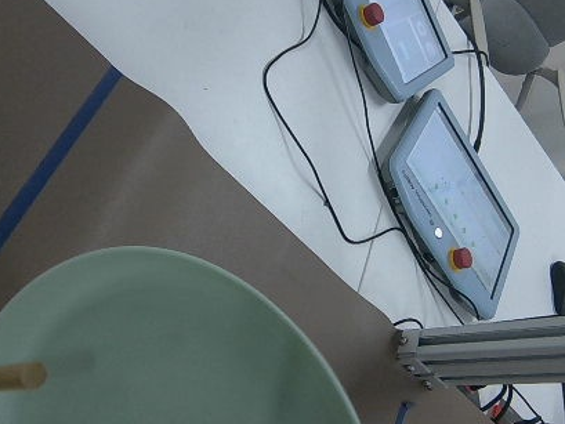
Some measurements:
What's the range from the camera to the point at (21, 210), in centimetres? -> Roughly 38.7 cm.
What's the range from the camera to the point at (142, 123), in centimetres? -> Roughly 46.1 cm.
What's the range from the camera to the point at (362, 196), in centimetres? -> Roughly 81.4 cm.
